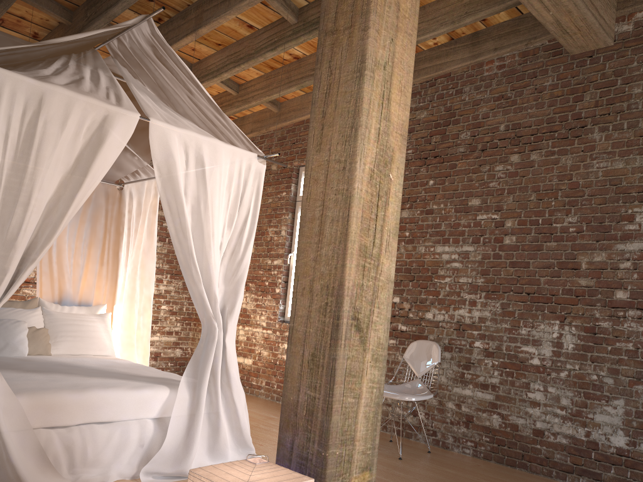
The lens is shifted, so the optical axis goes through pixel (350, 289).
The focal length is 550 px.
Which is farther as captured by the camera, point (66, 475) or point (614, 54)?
point (614, 54)

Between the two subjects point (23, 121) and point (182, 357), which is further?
point (182, 357)

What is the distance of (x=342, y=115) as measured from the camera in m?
2.09

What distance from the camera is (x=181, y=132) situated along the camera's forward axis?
3340mm

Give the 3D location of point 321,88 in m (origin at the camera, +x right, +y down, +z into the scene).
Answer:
(-0.11, -0.79, 2.18)

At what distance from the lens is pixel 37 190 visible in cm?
277

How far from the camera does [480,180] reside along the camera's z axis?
4.66m

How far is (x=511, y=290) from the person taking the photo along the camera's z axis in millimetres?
4385

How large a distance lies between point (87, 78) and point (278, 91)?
8.57 ft

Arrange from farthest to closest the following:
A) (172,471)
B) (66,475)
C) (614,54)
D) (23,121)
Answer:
(614,54) → (172,471) → (66,475) → (23,121)

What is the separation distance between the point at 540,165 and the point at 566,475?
7.63ft

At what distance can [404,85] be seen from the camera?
7.22ft

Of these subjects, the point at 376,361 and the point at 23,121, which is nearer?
the point at 376,361

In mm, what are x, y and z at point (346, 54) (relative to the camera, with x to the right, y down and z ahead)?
(-14, -890, 2105)

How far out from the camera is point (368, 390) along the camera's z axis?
6.95ft

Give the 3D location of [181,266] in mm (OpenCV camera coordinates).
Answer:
(-1057, -142, 3497)

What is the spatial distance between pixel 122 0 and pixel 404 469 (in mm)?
4028

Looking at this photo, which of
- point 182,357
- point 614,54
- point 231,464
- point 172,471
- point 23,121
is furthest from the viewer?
point 182,357

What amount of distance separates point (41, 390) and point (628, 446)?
366 centimetres

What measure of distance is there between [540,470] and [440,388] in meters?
1.03

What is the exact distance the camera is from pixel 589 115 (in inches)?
161

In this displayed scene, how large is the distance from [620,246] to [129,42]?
3524 mm

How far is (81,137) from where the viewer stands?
296 centimetres
